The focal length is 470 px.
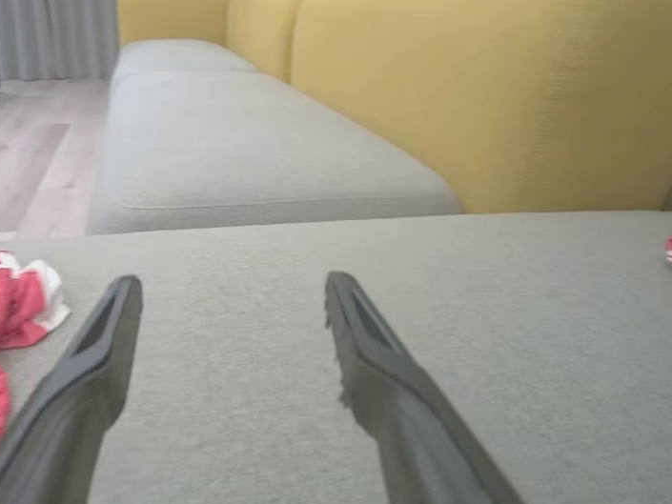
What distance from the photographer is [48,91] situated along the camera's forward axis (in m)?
2.704

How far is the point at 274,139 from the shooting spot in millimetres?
785

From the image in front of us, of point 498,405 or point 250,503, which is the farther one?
point 498,405

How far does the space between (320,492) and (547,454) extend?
0.406 ft

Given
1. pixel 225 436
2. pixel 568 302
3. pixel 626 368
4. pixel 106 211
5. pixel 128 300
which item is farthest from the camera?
pixel 106 211

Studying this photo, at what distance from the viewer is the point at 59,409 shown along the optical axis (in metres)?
0.063

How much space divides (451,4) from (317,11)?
638 millimetres

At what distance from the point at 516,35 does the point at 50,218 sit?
117.5 centimetres

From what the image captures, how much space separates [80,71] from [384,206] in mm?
3376

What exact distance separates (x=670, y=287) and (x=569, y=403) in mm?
216

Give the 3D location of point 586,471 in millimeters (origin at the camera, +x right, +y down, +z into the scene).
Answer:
(125, 112, 266)

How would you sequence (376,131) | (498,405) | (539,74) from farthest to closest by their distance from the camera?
(376,131) → (539,74) → (498,405)

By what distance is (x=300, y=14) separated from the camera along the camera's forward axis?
1510 mm

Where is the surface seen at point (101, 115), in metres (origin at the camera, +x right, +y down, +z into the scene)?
(-1.230, -0.732, 2.272)

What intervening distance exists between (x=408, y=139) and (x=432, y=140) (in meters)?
0.077

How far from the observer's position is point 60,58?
304.9 centimetres

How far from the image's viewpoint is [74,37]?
3.034 meters

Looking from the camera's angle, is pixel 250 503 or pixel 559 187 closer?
pixel 250 503

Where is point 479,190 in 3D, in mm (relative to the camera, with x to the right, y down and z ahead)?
(222, -99, 806)

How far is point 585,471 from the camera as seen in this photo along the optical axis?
26.6 cm

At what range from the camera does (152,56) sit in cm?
177.8

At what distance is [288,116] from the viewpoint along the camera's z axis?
95.7cm

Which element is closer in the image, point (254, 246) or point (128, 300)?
point (128, 300)
